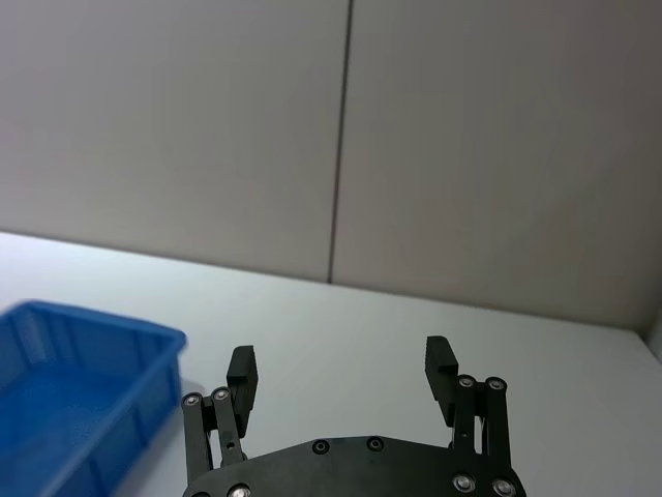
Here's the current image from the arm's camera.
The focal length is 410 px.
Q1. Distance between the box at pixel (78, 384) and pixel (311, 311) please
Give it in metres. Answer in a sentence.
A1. The distance of the box at pixel (78, 384) from pixel (311, 311) is about 0.268 m.

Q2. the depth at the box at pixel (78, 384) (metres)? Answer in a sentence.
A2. From the lens, the box at pixel (78, 384) is about 0.393 m away.

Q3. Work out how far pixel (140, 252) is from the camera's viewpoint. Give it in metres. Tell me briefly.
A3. The camera's distance to pixel (140, 252) comes out to 0.650 m.

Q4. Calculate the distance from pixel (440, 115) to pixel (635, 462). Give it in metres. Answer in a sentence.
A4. A string stretched from pixel (440, 115) to pixel (635, 462) would measure 0.388 m.

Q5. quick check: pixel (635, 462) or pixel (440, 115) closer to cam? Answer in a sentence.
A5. Checking pixel (635, 462) against pixel (440, 115), the one with less depth is pixel (635, 462).

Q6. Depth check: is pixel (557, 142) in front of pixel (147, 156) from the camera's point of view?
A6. yes

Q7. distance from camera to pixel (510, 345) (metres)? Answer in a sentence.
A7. Seen from the camera, pixel (510, 345) lies at a depth of 0.491 m.

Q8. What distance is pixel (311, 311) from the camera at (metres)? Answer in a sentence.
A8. Relative to the camera, pixel (311, 311) sits at a depth of 0.533 m.

